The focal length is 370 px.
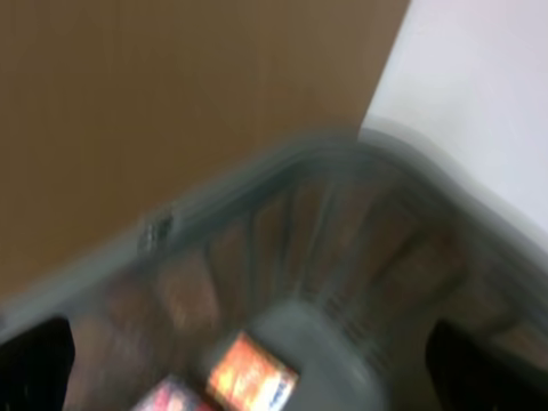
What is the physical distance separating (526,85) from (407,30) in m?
0.152

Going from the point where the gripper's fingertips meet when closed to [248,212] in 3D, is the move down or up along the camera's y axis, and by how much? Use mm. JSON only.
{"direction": "up", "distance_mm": 29}

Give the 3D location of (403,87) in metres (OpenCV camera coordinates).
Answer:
(0.177, -0.162, 0.519)

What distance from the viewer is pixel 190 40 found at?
293 millimetres

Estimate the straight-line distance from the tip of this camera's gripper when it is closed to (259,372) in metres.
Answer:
0.303

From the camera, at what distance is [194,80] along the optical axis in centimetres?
32.1

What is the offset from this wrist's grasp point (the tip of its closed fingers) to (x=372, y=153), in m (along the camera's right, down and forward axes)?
(0.073, -0.069, 0.160)

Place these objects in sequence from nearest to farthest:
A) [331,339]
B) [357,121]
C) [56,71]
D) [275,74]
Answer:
[56,71] → [275,74] → [331,339] → [357,121]

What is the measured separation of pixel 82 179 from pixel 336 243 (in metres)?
0.228

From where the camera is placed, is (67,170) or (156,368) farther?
(156,368)

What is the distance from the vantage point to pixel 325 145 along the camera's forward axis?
0.824 feet

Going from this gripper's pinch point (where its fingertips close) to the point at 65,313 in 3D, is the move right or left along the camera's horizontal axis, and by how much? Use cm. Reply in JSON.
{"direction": "left", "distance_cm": 10.4}

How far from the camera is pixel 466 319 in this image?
0.264 m

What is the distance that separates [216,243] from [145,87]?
14.6cm

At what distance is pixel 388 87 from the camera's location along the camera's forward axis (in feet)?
1.765

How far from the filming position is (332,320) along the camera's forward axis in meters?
0.419

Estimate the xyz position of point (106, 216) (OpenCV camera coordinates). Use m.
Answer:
(-0.167, 0.011, 0.358)

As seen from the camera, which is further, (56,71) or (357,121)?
(357,121)

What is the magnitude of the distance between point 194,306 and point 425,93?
40.6cm

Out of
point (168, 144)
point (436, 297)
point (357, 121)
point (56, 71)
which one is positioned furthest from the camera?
point (357, 121)

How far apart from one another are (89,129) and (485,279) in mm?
300

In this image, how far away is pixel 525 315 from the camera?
22.4 centimetres

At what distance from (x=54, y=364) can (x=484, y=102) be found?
49.7cm

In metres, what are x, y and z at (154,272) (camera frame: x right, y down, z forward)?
(-0.072, 0.040, 0.220)

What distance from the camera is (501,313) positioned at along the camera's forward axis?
0.780 feet

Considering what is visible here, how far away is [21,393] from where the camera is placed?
0.074 meters

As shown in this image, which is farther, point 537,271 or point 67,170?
point 67,170
